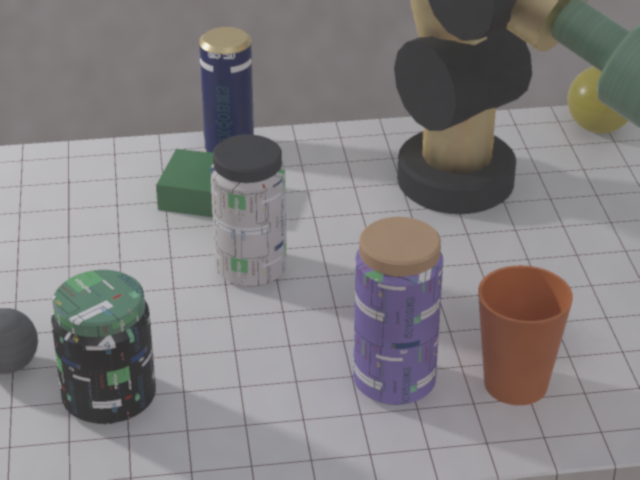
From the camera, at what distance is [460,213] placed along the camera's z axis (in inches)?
58.12

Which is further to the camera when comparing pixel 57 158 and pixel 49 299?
pixel 57 158

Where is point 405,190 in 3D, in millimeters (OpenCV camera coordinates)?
(87, -50, 1498)

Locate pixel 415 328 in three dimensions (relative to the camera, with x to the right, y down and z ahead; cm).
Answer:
(7.7, 7.2, 119.9)

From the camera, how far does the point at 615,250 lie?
4.697ft

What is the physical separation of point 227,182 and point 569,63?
2.710 feet

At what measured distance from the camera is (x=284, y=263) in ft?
4.559

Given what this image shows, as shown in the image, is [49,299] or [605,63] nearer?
[605,63]

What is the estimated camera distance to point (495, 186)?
146.9cm

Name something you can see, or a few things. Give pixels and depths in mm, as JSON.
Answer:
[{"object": "can", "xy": [226, 85], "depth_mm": 1503}]

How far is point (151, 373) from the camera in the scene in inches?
48.52

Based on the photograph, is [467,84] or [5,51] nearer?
[467,84]

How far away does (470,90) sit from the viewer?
1.401 meters

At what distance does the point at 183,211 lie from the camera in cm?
147.8

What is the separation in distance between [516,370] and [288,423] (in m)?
0.194

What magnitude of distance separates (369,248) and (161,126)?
851mm

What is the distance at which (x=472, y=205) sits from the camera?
1.471 m

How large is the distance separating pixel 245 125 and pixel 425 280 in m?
0.427
